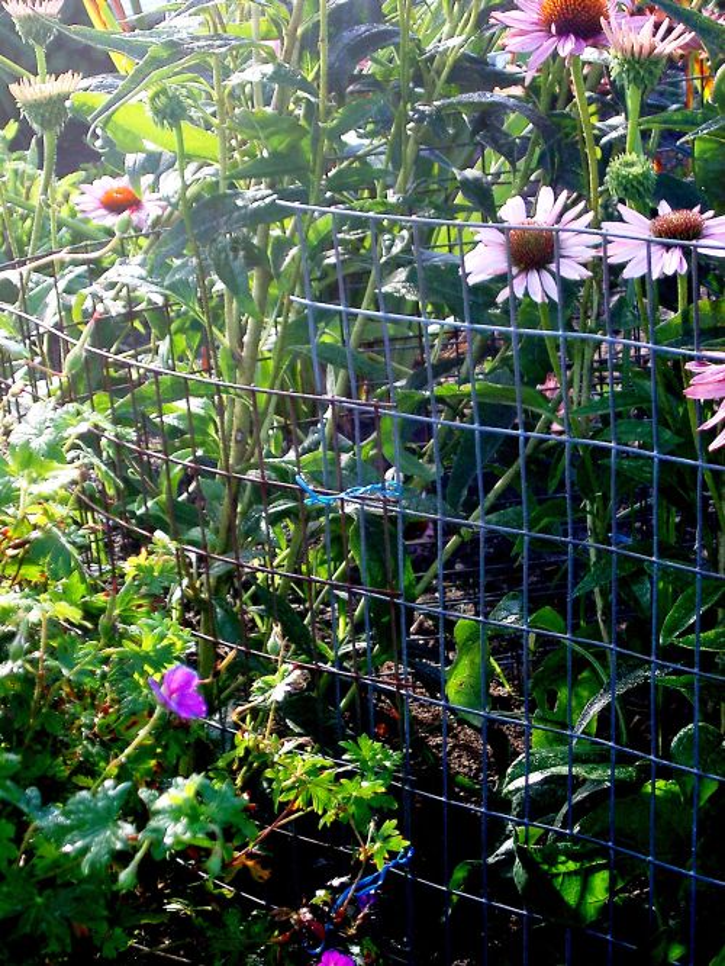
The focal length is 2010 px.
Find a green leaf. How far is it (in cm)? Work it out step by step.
Pixel: (144, 128)
Opposite edges: (71, 103), (218, 154)
Size in the image = √((218 − 71)² + (154 − 103)²) = 156 px
Physical size ≈ 11.2 cm
Depth = focal length × physical size ÷ size in the image = 2010 × 11.2 ÷ 156 = 144.3 cm
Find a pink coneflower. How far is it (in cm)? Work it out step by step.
Pixel: (534, 247)
Opposite edges: (466, 273), (592, 216)
Size in the image = √((592 − 466)² + (273 − 216)²) = 138 px
Physical size ≈ 8.9 cm
Depth = focal length × physical size ÷ size in the image = 2010 × 8.9 ÷ 138 = 129.6 cm
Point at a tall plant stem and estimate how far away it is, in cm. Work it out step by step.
Pixel: (587, 134)
Opposite edges: (576, 57), (598, 224)
Size in the image = √((598 − 576)² + (224 − 57)²) = 168 px
Physical size ≈ 11.2 cm
Depth = focal length × physical size ÷ size in the image = 2010 × 11.2 ÷ 168 = 134.0 cm
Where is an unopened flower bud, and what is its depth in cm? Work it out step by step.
Pixel: (45, 100)
Opposite edges: (28, 118), (74, 73)
Size in the image = √((74 − 28)² + (118 − 73)²) = 64 px
Physical size ≈ 4.9 cm
Depth = focal length × physical size ÷ size in the image = 2010 × 4.9 ÷ 64 = 153.9 cm
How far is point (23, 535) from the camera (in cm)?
123.8
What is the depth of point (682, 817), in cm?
134.3
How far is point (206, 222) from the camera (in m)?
1.396
